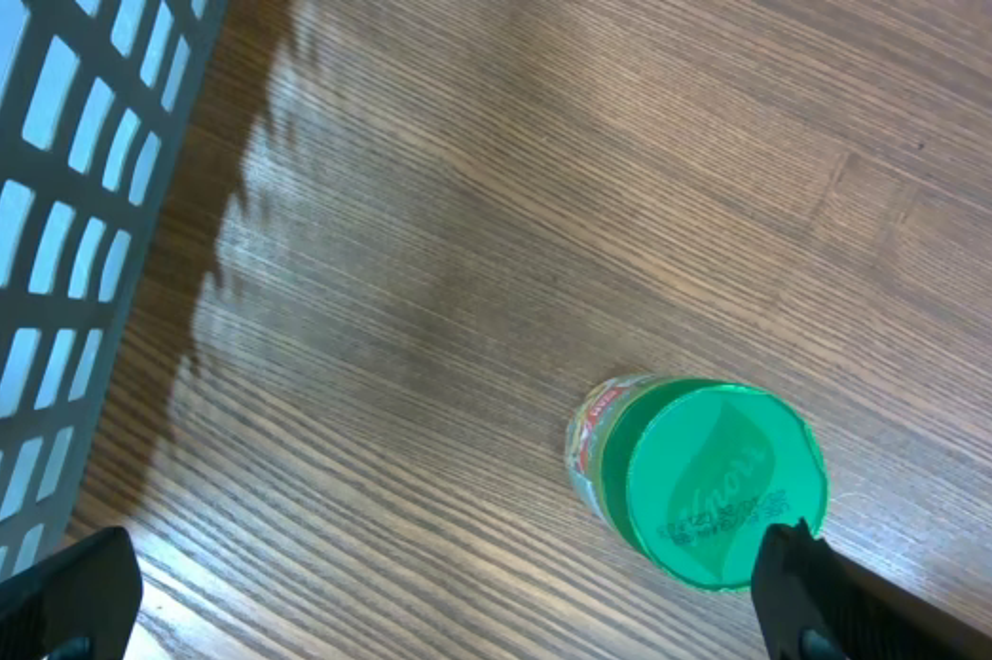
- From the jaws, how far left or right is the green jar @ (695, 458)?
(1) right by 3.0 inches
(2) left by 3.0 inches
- 1
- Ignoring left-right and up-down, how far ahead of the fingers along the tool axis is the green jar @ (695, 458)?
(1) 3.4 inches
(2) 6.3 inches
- 1
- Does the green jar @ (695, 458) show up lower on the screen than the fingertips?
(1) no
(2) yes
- 1
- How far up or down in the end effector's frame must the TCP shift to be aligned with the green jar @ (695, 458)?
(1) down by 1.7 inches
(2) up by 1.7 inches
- 1
